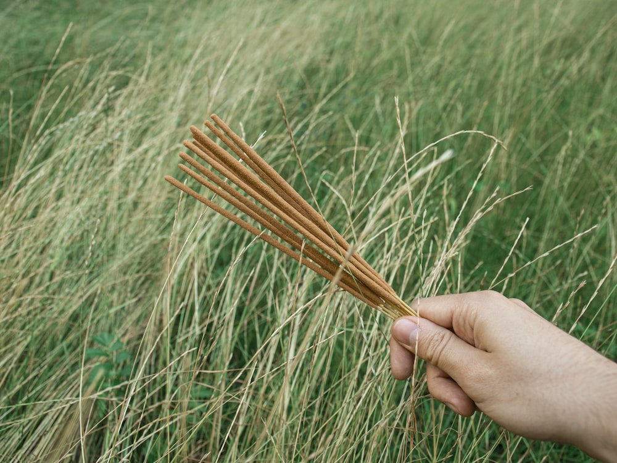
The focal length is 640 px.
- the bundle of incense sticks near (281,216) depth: 15.1 inches
